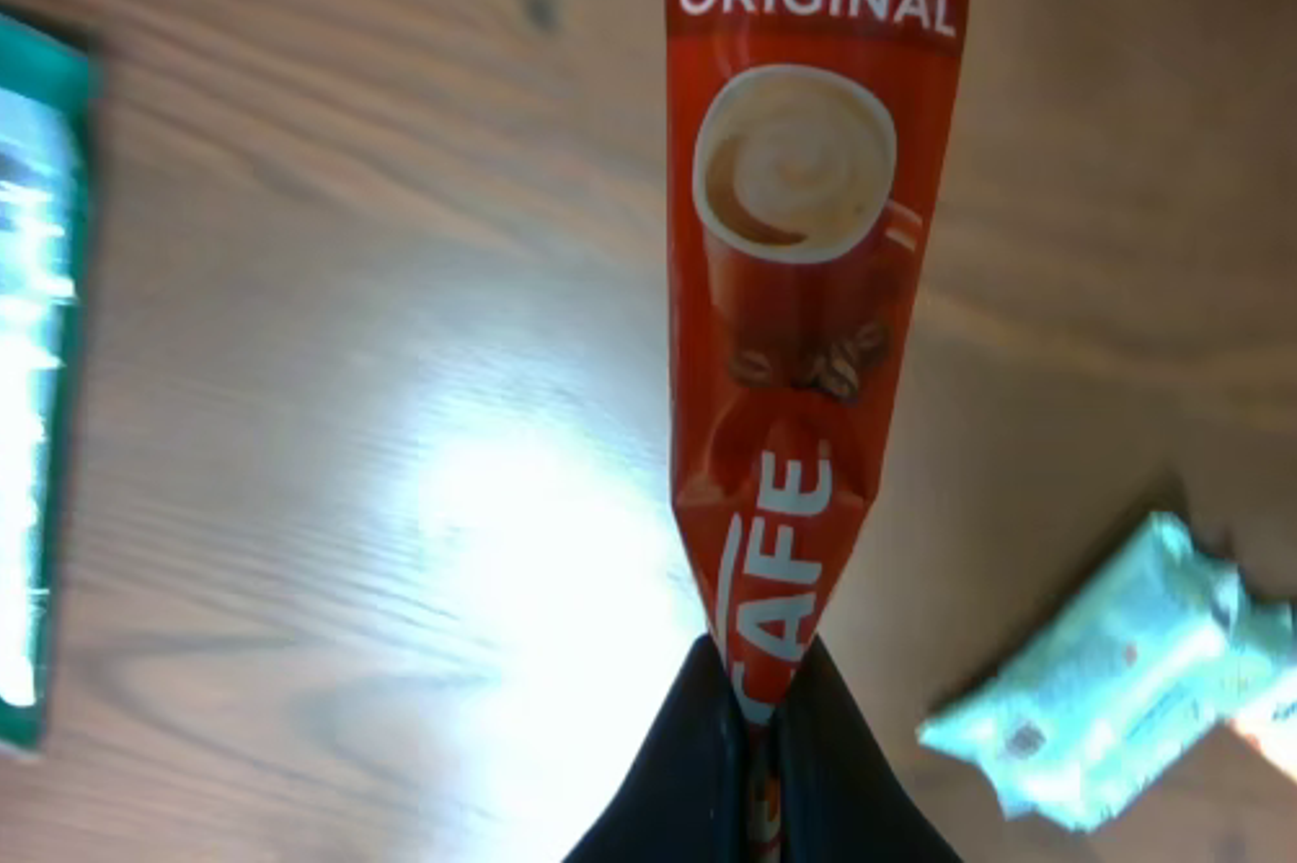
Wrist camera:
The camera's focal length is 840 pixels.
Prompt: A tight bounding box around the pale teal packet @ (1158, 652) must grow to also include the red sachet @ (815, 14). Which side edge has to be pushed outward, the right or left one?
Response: Left.

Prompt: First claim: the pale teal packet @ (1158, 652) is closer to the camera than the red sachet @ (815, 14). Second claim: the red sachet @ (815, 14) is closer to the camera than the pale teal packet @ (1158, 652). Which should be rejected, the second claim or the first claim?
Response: The first claim.

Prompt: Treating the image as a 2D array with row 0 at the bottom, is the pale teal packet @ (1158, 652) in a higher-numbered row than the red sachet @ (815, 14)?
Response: No.

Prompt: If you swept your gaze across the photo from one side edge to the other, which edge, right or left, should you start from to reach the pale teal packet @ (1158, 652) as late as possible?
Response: Left.

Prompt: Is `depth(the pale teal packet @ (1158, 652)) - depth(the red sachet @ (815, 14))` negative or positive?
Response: Positive.

